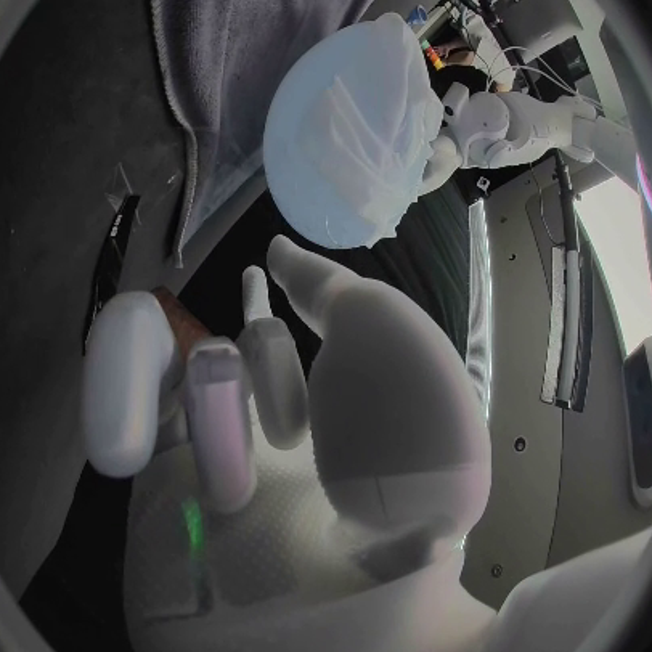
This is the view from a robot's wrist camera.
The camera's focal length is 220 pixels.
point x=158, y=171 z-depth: 10.8 cm.
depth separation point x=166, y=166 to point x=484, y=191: 209.7 cm.
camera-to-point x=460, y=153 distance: 26.8 cm.
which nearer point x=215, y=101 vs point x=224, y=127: Point x=215, y=101.
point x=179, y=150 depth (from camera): 11.4 cm.
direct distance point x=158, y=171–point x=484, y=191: 331.4 cm.
